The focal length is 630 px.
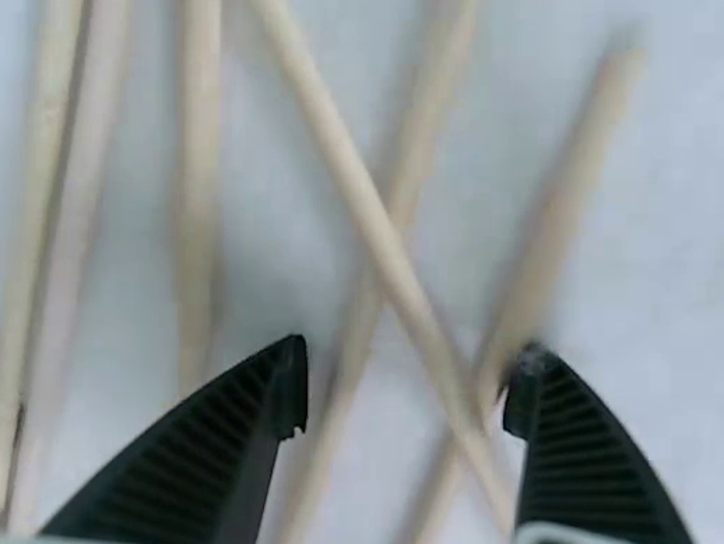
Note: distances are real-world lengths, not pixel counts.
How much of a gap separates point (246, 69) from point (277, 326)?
0.053 m

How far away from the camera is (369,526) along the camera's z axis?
15.6 cm

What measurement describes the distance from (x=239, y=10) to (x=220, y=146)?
24 mm

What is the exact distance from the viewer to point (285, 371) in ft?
0.397

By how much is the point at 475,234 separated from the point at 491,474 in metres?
0.057

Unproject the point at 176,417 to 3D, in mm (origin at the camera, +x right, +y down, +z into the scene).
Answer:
(-31, 24, 104)

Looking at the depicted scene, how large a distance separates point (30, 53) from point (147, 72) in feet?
0.075

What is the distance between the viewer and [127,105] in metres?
0.120

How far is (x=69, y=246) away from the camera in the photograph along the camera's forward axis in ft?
0.426

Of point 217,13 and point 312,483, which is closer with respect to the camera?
point 217,13

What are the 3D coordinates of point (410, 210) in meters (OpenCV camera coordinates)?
(0.009, -0.012, 0.123)

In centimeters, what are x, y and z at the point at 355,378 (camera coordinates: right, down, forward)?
(-0.1, 2.3, 13.9)

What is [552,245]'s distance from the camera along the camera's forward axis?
12.4cm

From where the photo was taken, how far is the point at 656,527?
0.279 feet

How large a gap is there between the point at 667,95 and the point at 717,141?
0.012 meters

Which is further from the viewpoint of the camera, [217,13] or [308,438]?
[308,438]

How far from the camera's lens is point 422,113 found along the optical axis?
11.5 centimetres

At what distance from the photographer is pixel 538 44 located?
0.112m

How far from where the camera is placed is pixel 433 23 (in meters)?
0.110
